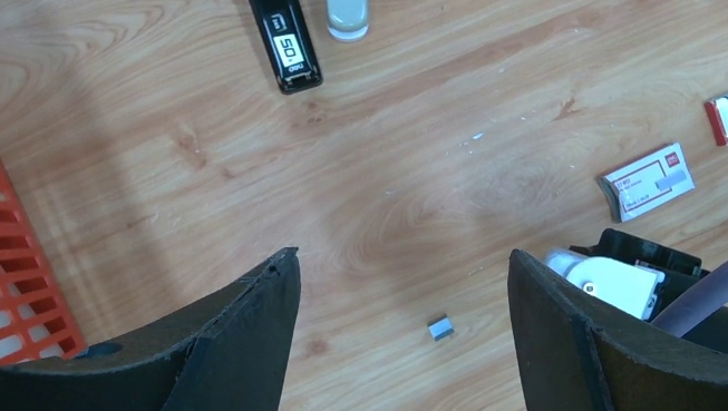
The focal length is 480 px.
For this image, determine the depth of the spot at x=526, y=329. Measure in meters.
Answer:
0.122 meters
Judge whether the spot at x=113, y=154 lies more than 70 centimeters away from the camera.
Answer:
no
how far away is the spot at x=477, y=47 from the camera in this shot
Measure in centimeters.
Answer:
35.9 centimeters
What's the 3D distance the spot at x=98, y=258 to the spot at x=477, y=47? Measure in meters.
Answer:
0.314 meters
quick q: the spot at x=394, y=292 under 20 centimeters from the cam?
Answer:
no
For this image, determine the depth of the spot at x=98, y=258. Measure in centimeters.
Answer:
35.4 centimeters
